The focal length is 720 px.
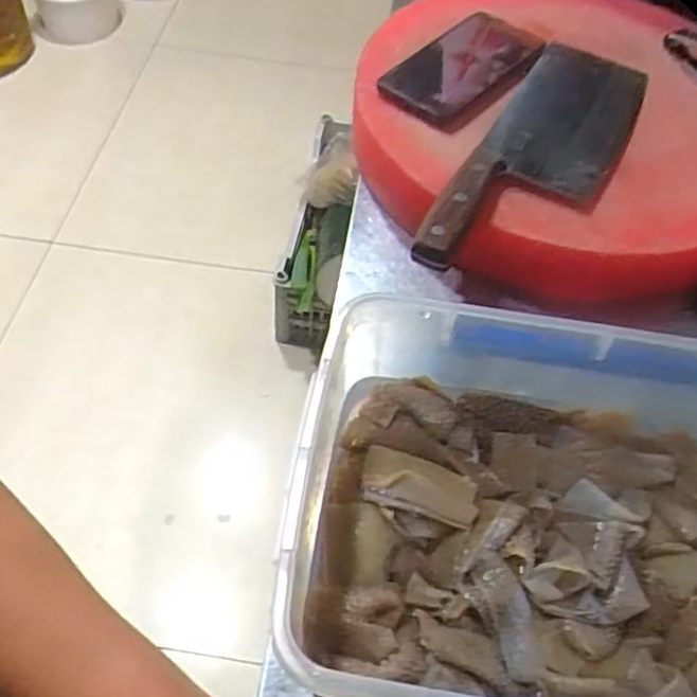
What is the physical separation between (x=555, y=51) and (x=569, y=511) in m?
0.425

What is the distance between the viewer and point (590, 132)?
56.7 cm

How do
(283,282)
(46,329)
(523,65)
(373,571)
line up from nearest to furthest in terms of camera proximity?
(373,571), (523,65), (283,282), (46,329)

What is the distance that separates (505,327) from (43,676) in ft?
0.928

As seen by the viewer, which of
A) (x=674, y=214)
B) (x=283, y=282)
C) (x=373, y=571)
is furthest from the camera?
(x=283, y=282)

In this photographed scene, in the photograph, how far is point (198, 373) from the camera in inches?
56.50

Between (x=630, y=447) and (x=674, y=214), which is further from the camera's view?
(x=674, y=214)

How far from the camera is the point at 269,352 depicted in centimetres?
145.1

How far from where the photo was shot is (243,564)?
4.071 feet

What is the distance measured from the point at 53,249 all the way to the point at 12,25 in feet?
2.394

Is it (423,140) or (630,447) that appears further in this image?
(423,140)

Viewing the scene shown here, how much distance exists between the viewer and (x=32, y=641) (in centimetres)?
23.9

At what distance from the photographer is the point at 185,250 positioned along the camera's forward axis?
1.632 meters

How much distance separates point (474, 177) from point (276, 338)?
0.975 m

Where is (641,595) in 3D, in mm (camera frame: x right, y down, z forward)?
(153, 129, 376)

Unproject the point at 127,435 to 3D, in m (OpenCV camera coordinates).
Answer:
(-0.418, 0.165, 1.365)

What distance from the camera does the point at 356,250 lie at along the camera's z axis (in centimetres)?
56.7

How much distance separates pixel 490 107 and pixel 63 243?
4.307ft

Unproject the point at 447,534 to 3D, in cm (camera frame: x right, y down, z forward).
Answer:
(5.5, 10.4, 40.2)

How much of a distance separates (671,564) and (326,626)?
19.2 centimetres

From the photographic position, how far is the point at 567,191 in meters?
0.535

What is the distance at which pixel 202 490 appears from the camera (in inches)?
51.71

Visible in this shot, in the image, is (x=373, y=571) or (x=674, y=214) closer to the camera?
(x=373, y=571)
